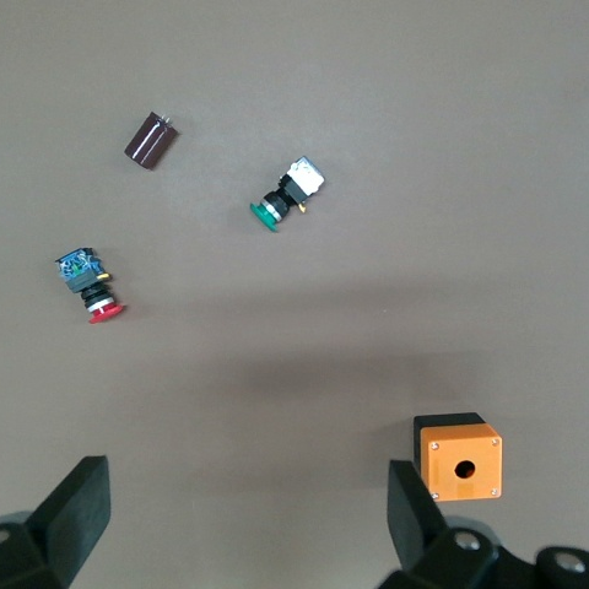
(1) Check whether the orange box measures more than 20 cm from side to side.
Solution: No.
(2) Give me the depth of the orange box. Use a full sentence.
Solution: The orange box appears at a camera distance of 50.0 cm.
